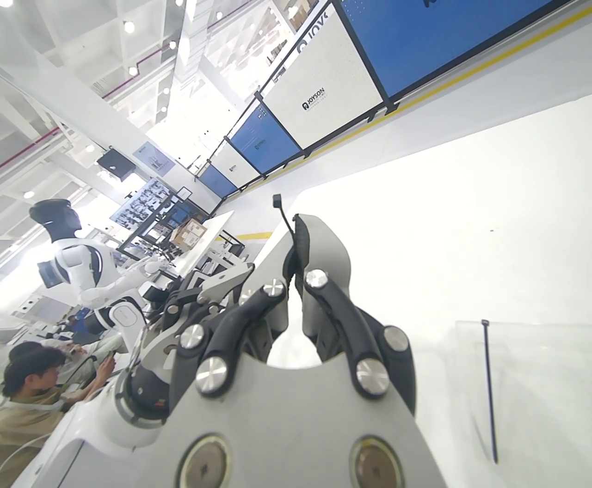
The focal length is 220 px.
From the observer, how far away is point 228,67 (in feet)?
17.654

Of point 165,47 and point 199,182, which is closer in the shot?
point 199,182

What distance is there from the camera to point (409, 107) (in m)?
1.847

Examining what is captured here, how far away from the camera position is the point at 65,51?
164.35 inches

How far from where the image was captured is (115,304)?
54.76 inches

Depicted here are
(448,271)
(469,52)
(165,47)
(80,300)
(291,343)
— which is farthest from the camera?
(165,47)

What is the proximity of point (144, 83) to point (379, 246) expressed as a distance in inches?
300.53

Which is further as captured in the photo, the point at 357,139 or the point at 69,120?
the point at 69,120

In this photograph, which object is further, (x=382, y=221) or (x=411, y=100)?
(x=411, y=100)

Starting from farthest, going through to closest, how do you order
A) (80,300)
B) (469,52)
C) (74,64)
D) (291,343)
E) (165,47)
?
(165,47) → (74,64) → (469,52) → (80,300) → (291,343)

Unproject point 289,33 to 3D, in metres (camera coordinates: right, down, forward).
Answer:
(-0.263, -4.921, 5.101)

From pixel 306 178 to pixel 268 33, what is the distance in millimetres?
5326

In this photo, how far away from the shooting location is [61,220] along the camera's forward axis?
1262 mm

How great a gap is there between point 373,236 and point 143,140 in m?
5.577

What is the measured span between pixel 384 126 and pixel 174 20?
6337 mm

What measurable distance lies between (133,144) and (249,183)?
262.8cm

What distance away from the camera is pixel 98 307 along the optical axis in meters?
1.209

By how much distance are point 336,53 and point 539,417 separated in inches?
101.25

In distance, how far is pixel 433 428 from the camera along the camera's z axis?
18.8cm

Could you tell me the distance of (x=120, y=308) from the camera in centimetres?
139.1

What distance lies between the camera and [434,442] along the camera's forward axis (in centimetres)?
18.2

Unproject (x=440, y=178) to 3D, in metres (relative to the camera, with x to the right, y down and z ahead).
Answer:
(0.242, -0.095, 0.360)

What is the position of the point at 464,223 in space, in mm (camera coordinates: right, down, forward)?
(225, -13, 286)
